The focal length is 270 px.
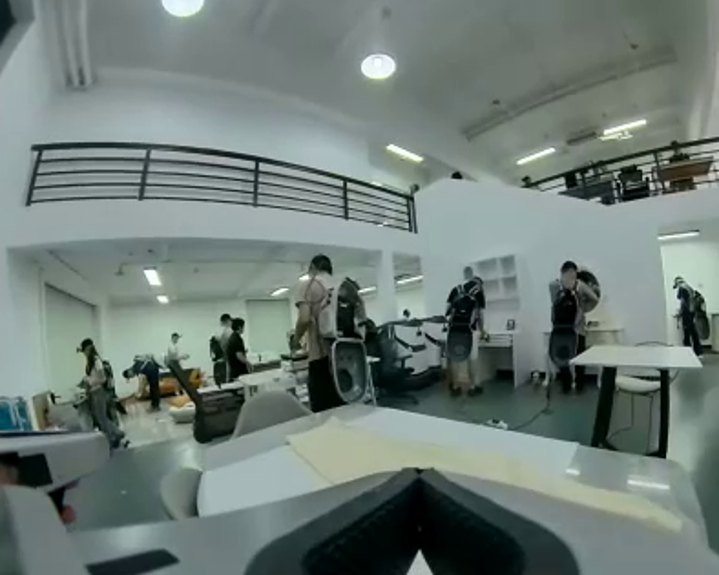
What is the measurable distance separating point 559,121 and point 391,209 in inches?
203.71

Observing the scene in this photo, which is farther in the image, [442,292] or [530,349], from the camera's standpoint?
[442,292]

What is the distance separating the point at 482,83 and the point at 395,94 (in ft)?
6.284

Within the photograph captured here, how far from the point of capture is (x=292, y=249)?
4552mm

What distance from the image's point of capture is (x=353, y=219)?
192.41 inches

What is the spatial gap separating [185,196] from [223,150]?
0.864 m

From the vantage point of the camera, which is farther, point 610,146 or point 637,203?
point 610,146

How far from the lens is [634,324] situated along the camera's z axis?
234.9 cm

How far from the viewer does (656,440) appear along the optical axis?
1.063 metres

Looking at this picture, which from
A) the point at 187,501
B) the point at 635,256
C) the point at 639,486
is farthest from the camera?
the point at 635,256

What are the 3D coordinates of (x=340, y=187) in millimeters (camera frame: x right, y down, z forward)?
(-367, -1777, 4929)

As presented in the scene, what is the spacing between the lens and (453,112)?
6.110 metres

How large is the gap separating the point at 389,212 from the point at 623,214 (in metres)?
4.131

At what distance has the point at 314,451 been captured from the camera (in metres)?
0.683

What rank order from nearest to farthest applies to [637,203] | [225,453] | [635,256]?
[225,453] < [635,256] < [637,203]

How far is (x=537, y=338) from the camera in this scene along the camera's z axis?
337.4cm

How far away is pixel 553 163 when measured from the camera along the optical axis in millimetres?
6674

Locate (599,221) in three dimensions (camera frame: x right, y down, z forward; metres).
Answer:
(3.068, -1.003, 2.792)

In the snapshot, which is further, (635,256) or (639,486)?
(635,256)

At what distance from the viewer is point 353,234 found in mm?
4801

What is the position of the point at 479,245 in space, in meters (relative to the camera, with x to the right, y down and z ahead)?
(1.920, -0.734, 4.247)

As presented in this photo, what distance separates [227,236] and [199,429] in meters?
2.668

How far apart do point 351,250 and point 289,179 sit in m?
1.566
